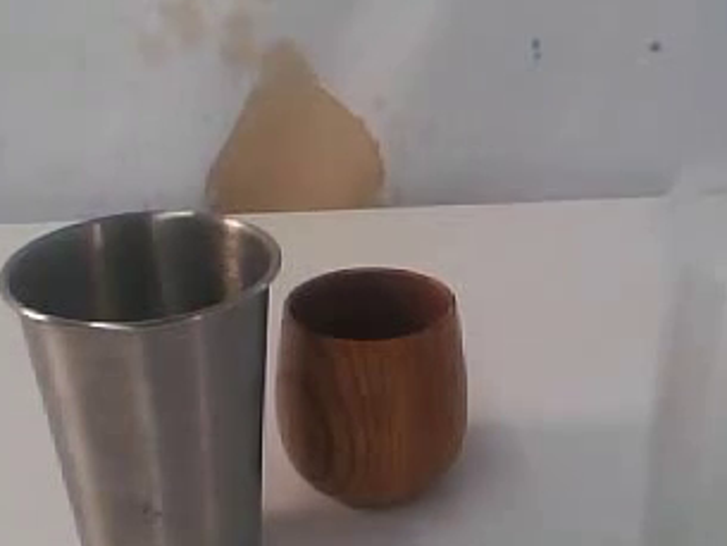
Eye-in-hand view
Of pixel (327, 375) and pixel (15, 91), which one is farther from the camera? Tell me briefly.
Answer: Pixel (15, 91) is deeper.
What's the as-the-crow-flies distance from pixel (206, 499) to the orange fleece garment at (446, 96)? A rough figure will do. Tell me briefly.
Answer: There isn't an orange fleece garment in this view.
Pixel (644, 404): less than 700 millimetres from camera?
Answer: Yes.
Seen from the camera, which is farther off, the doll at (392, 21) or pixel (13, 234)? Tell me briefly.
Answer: I don't see a doll.
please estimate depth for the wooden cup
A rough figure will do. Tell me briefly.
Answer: It's about 428 millimetres away.
